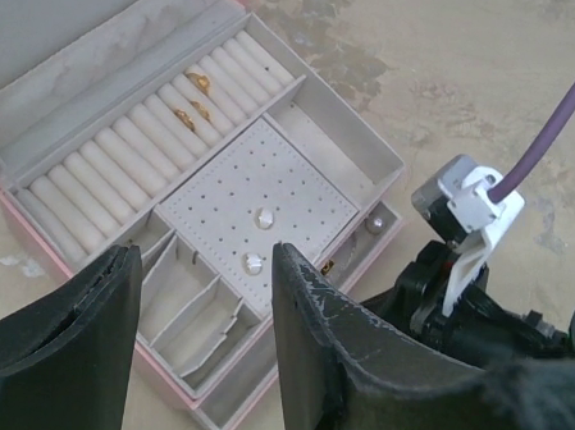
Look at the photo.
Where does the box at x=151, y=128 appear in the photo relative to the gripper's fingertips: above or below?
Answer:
above
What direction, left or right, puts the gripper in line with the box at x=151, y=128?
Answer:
left
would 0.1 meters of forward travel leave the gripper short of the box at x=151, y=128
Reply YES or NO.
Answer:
YES
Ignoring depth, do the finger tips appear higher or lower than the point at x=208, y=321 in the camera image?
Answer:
higher
